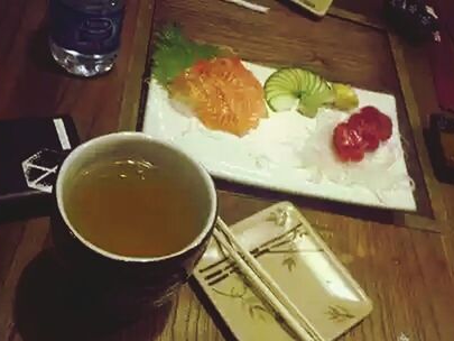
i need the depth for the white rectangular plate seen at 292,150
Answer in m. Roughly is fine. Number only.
0.88
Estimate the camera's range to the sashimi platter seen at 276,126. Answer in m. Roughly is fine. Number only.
0.89
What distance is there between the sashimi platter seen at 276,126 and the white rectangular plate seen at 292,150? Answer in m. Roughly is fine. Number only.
0.03
